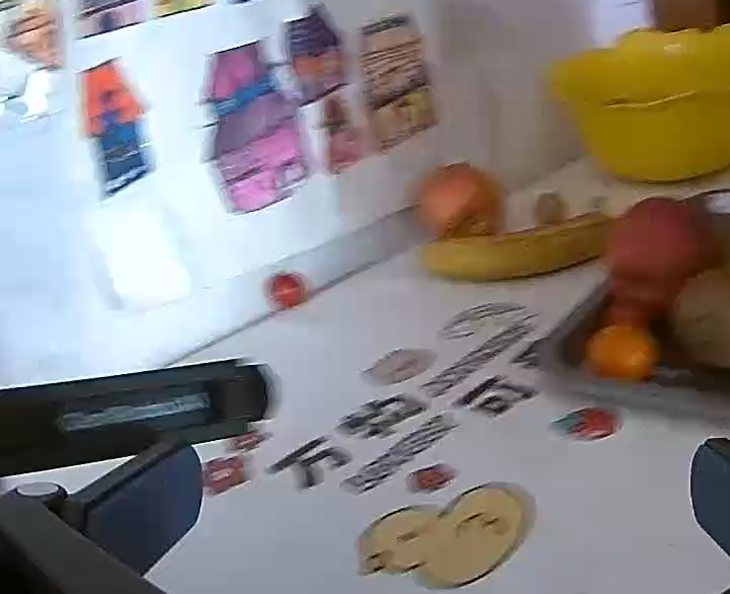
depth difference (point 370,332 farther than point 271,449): 10.7 cm.
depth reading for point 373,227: 59.2 cm.
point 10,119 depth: 39.9 cm.
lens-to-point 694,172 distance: 61.5 cm.
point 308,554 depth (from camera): 30.4 cm.
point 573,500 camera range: 30.0 cm.
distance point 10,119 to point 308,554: 29.3 cm.
